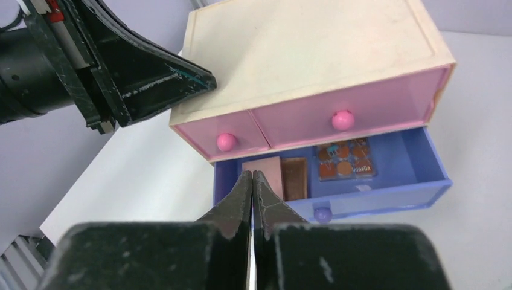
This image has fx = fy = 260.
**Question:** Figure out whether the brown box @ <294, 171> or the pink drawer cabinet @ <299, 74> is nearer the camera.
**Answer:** The pink drawer cabinet

